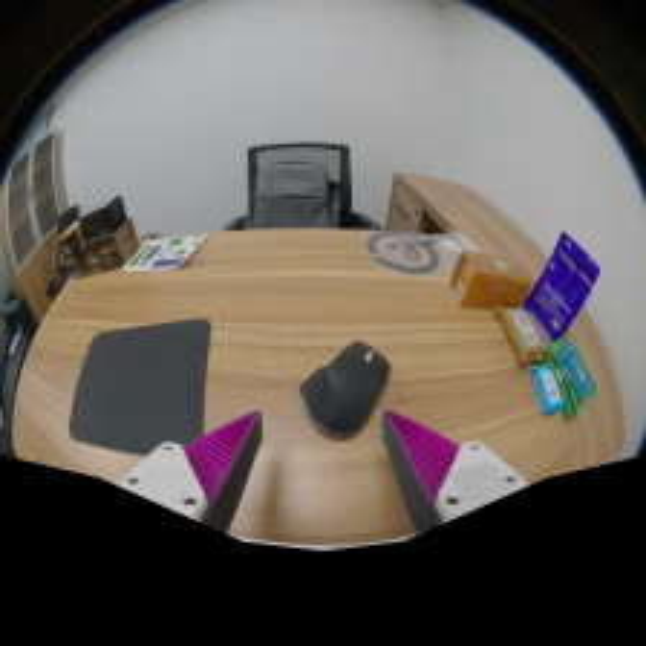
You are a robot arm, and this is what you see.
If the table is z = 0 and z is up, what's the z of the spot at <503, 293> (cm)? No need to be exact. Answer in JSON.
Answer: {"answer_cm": 4}
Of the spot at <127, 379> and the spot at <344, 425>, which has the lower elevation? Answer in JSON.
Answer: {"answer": "spot at <127, 379>"}
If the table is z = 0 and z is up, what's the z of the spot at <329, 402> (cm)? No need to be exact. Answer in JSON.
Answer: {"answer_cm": 3}
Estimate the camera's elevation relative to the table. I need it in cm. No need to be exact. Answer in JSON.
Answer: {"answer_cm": 26}
